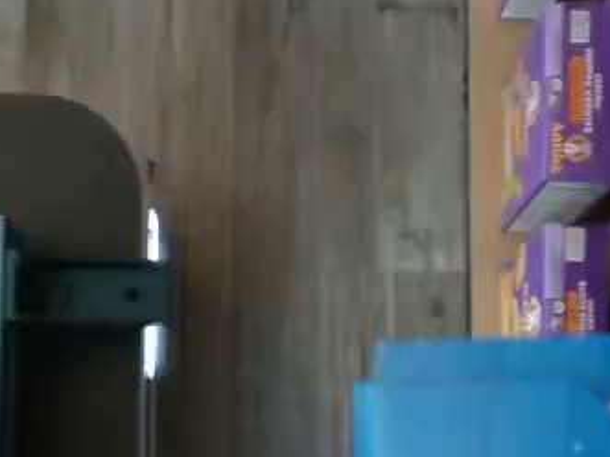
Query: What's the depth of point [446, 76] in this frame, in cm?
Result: 111.8 cm
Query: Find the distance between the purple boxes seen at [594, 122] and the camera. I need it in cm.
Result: 82.1 cm
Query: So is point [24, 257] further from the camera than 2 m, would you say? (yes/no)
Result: no
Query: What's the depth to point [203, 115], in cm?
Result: 110.9 cm
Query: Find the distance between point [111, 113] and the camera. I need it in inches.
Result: 43.7 in
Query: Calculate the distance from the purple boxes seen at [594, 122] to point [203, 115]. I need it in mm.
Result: 427 mm
